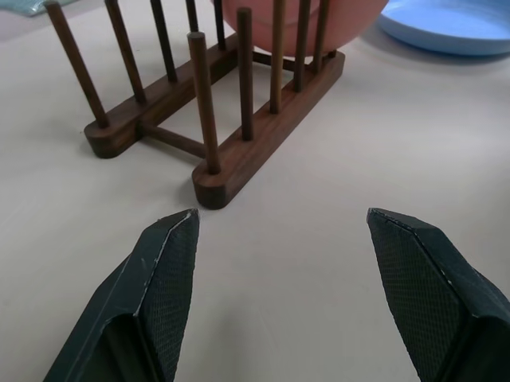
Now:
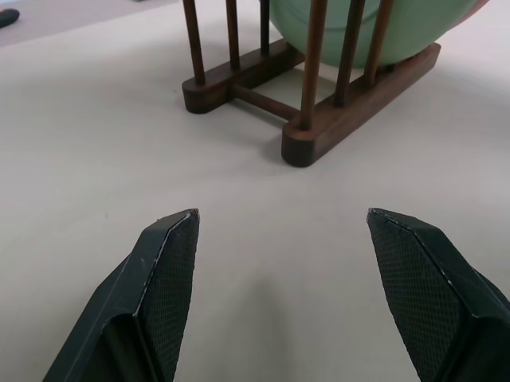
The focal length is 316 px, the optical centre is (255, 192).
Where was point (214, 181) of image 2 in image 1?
[128, 241]
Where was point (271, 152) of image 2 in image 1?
[184, 195]
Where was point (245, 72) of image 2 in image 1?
[152, 106]
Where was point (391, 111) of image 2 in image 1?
[303, 130]
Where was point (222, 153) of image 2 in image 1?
[135, 205]
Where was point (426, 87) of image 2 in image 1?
[335, 99]
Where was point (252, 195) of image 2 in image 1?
hidden
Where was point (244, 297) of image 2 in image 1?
hidden
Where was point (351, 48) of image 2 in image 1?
[248, 87]
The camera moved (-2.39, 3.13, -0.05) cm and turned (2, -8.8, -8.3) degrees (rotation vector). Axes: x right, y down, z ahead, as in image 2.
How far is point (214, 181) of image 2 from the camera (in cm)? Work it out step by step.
In image 1: (128, 241)
Lens distortion: small
Corrected for the turn = (128, 241) rotated by (-2, 8.8, 8.3) degrees = (175, 235)
Disparity in y = 235 - 181 = 54 px
Pixels from centre = 235 - 192 = 43 px
Depth = (focal length · move down - pixels from centre · move ahead) / disparity = (316 · 3.13 - 43 · (-0.05)) / 54 = (989.08 - (-2.15)) / 54 = 991.23 / 54 = 18.4 cm
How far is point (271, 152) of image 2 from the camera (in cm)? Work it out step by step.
In image 1: (184, 195)
Lens distortion: small
Corrected for the turn = (184, 195) rotated by (-2, 8.8, 8.3) degrees = (233, 199)
Disparity in y = 199 - 152 = 47 px
Pixels from centre = 199 - 192 = 7 px
Depth = (focal length · move down - pixels from centre · move ahead) / disparity = (316 · 3.13 - 7 · (-0.05)) / 47 = (989.08 - (-0.35)) / 47 = 989.43 / 47 = 21.1 cm
